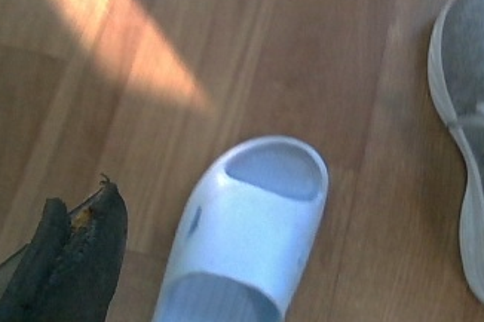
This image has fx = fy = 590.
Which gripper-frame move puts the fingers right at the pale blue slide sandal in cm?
left by 7.2 cm, down by 28.4 cm, forward by 23.3 cm
